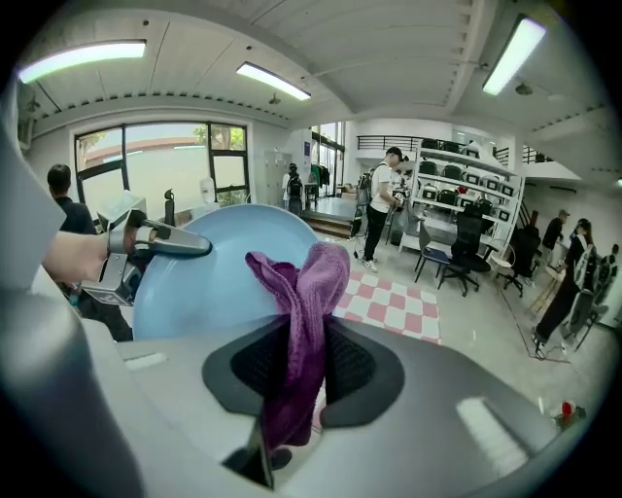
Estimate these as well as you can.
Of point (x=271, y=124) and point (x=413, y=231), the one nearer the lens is point (x=413, y=231).
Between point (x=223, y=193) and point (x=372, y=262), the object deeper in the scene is point (x=223, y=193).
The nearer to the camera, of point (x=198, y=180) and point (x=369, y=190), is point (x=369, y=190).
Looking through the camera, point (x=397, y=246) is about 8.6 ft away.
